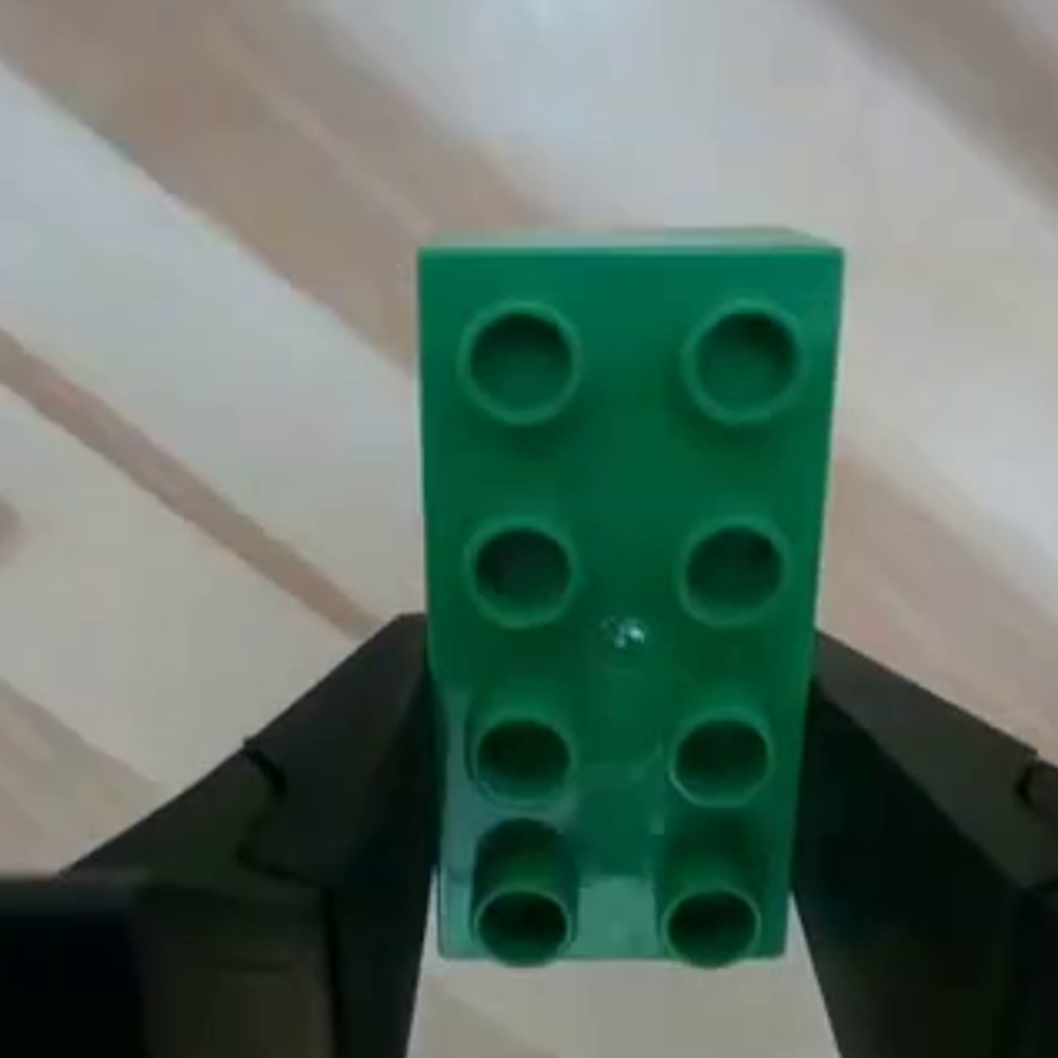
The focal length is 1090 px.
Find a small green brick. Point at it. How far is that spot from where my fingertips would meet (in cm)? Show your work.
Where the fingertips would meet: pixel (612, 667), depth ≈ 10.9 cm
Small green brick: pixel (625, 352), depth ≈ 8.1 cm
Ahead = object depth − fingertip depth = 8.1 − 10.9 = -2.8 cm
Right of the fingertips ≈ -0.2 cm
Down from the fingertips ≈ -2.8 cm
Distance = √(ahead² + right² + down²) = √((-2.8)² + (-0.2)² + (-2.8)²) = 4.0 cm
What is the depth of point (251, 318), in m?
0.184
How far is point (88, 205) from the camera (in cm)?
18.0
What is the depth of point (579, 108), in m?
0.179
